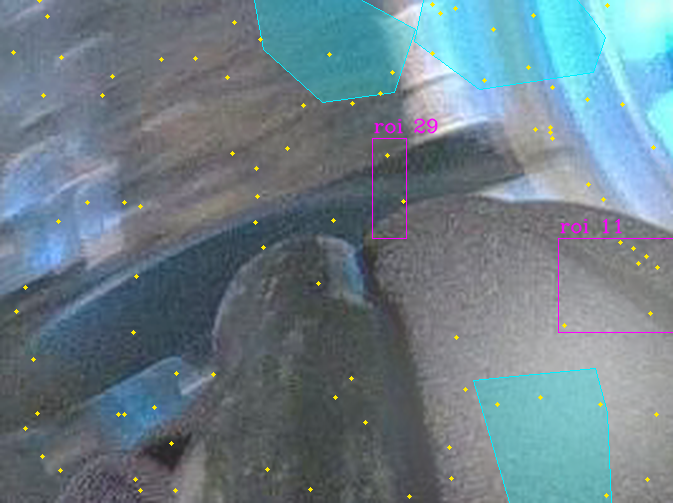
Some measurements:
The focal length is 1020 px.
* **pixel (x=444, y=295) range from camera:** 0.08 m
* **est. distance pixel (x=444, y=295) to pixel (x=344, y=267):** 0.01 m
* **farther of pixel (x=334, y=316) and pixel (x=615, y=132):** Pixel (x=615, y=132)
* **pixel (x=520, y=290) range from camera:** 0.07 m
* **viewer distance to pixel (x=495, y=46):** 0.51 m
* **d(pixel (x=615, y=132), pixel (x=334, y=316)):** 0.47 m
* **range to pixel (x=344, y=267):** 0.08 m
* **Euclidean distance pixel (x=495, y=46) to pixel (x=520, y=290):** 0.45 m
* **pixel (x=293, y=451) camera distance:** 0.06 m
